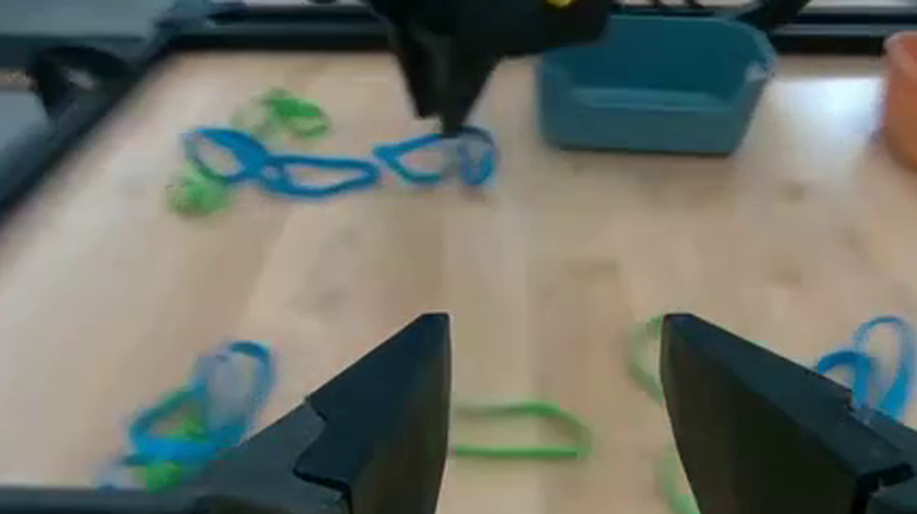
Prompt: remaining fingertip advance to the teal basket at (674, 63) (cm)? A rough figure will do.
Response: 42 centimeters

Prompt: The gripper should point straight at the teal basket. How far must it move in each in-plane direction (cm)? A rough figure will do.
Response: Right: 12 centimeters, then up: 0 centimeters

